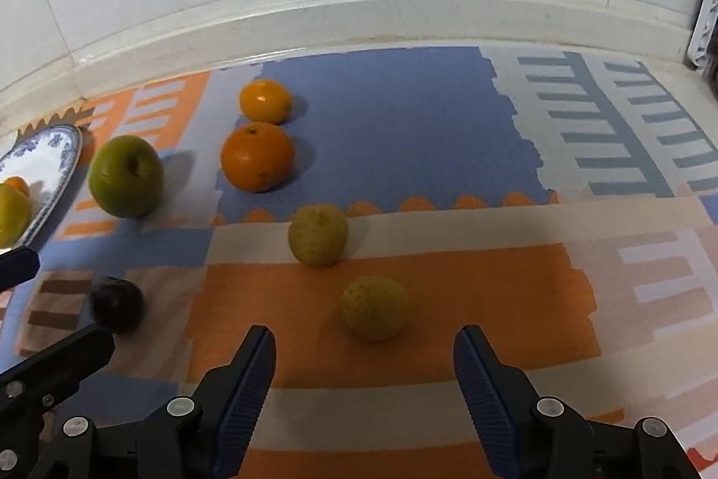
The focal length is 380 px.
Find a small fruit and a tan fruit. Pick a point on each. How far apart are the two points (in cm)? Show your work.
Small fruit: at (257, 154), depth: about 19.0 cm
Tan fruit: at (374, 302), depth: about 13.9 cm
Gap in the image plane: about 8.8 cm
Depth gap = 19.0 - 13.9 = 5.1 cm
Straight-line distance = sqrt(gap in the image plane^2 + depth gap^2) = sqrt(8.8^2 + 5.1^2) = 10.2 cm
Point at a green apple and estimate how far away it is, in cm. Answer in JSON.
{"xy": [127, 168], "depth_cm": 18.1}
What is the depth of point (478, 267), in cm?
16.8
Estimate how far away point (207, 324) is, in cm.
16.0
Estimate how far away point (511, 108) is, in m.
0.24
